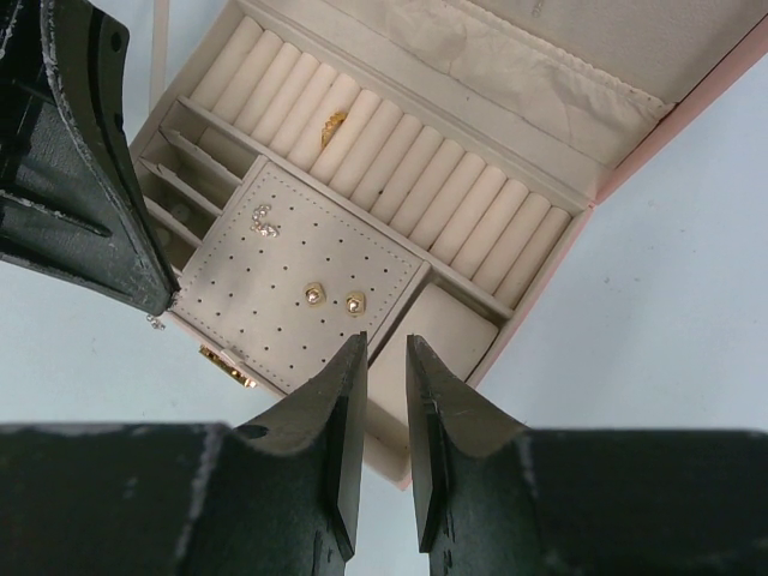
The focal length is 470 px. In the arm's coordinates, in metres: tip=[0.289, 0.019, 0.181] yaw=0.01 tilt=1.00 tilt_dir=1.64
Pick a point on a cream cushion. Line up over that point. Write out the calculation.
Cream cushion: pixel (447, 337)
Going straight down, the gripper lands at: (404, 343)
Error right in the picture ≈ 0.021 m
Error up in the picture ≈ 0.003 m
Picture right, in the arm's axes = (cos(yaw), sin(yaw)) = (cos(0.01), sin(0.01)) = (1.000, 0.010)
Picture up, in the arm's axes = (-sin(yaw), cos(yaw)) = (-0.010, 1.000)
Move = error right * picture right + error up * picture up = 0.021 * (1.000, 0.010) + 0.003 * (-0.010, 1.000) = (0.021, 0.003) m
Goal = tip + move = (0.289, 0.019) + (0.021, 0.003) = (0.310, 0.022) m
Length of the move = sqrt(0.021^2 + 0.003^2) = 0.021 m
Lined up already (within 0.02 m)? 0.021 >= 0.02, so no
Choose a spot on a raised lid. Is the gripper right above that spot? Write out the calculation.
Raised lid: pixel (528, 61)
Going straight down, the gripper lands at: (404, 343)
Error right in the picture ≈ 0.057 m
Error up in the picture ≈ 0.119 m
Picture right, in the arm's axes = (cos(yaw), sin(yaw)) = (cos(0.01), sin(0.01)) = (1.000, 0.010)
Picture up, in the arm's axes = (-sin(yaw), cos(yaw)) = (-0.010, 1.000)
Move = error right * picture right + error up * picture up = 0.057 * (1.000, 0.010) + 0.119 * (-0.010, 1.000) = (0.056, 0.120) m
Goal = tip + move = (0.289, 0.019) + (0.056, 0.120) = (0.345, 0.139) m
Length of the move = sqrt(0.056^2 + 0.120^2) = 0.132 m
Lined up (within 0.02 m)? 0.132 >= 0.02, so no
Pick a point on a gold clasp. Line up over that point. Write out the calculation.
Gold clasp: pixel (227, 367)
Going straight down, the gripper lands at: (404, 343)
Error right in the picture ≈ -0.094 m
Error up in the picture ≈ -0.012 m
Picture right, in the arm's axes = (cos(yaw), sin(yaw)) = (cos(0.01), sin(0.01)) = (1.000, 0.010)
Picture up, in the arm's axes = (-sin(yaw), cos(yaw)) = (-0.010, 1.000)
Move = error right * picture right + error up * picture up = -0.094 * (1.000, 0.010) + (-0.012) * (-0.010, 1.000) = (-0.094, -0.013) m
Goal = tip + move = (0.289, 0.019) + (-0.094, -0.013) = (0.195, 0.006) m
Length of the move = sqrt((-0.094)^2 + (-0.013)^2) = 0.095 m
Lined up already (within 0.02 m)? 0.095 >= 0.02, so no
